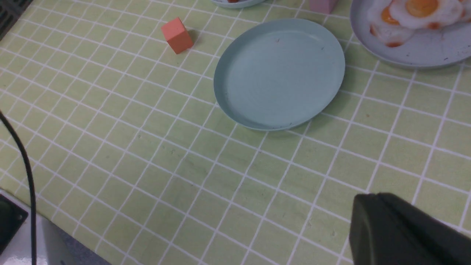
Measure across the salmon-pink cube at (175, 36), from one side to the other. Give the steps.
Actual size ≈ 3.7 cm
Edge pixels: (167, 41), (187, 30)
Size in the image = √((187 - 167)² + (41 - 30)²) = 23 px
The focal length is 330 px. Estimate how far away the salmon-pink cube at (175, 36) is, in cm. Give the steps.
Distance from the camera = focal length × actual size / size in the image = 330 × 3.7 / 23 = 53.1 cm
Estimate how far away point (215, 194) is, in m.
0.437
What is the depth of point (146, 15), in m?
0.628
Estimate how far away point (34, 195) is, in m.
0.507
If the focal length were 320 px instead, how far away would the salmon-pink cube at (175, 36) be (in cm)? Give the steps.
Distance from the camera = focal length × actual size / size in the image = 320 × 3.7 / 23 = 51.5 cm
